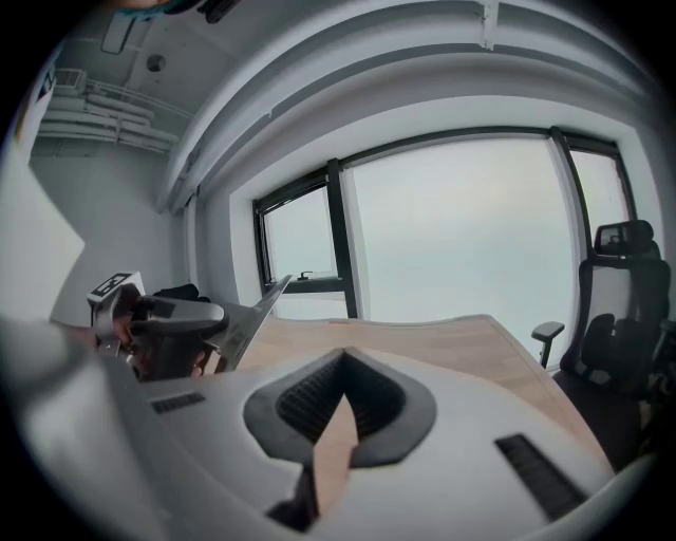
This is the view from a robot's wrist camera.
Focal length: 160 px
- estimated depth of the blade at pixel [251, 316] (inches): 5.7
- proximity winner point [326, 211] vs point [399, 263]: point [399, 263]
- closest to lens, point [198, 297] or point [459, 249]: point [459, 249]
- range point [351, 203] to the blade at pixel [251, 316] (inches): 43.5
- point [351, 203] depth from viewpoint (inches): 43.6
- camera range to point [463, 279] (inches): 32.7
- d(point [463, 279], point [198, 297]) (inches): 82.4
